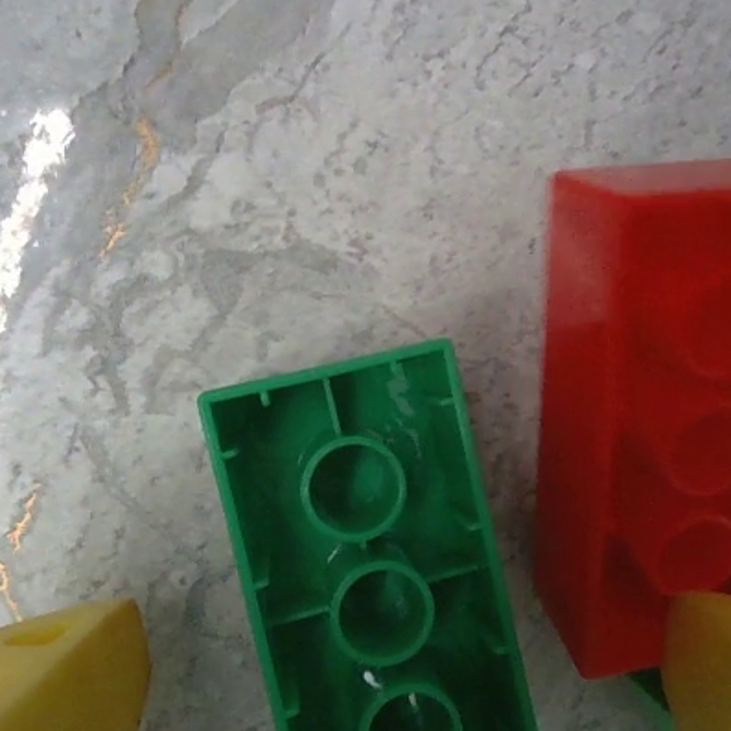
Question: Would pushing the green lego at <348, 477> to the left, as seen from the camera, move it toward the red lego at <704, 278>?
Answer: No.

Question: If this image were rotated 180 degrees, on which side of the green lego at <348, 477> would the red lego at <704, 278> be, left or right?
Answer: Left.

